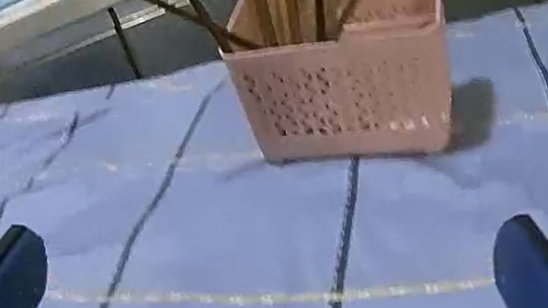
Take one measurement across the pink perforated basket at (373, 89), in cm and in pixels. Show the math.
Real size ≈ 15.9 cm
Opposite edges: (230, 74), (446, 52)
Size in pixels = √((446 - 230)² + (74 - 52)²) = 217 px
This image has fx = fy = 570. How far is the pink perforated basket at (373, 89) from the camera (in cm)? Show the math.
Distance = focal length × real size / size in pixels = 570 × 15.9 / 217 = 41.8 cm
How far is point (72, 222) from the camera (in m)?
0.46
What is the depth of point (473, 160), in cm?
38.8
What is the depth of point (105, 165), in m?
0.53
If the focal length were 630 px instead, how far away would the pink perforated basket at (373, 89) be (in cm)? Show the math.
Distance = focal length × real size / size in pixels = 630 × 15.9 / 217 = 46.2 cm
